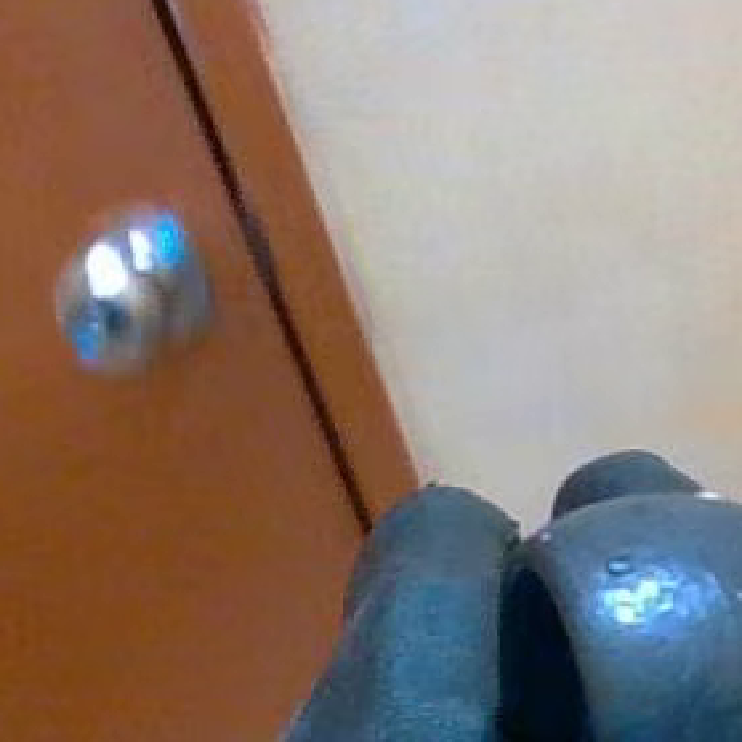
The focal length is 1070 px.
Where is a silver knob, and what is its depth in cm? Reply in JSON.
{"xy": [131, 288], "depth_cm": 55.7}
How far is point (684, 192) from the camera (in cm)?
45.8
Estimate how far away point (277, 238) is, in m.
0.566
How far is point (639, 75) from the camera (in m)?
0.445
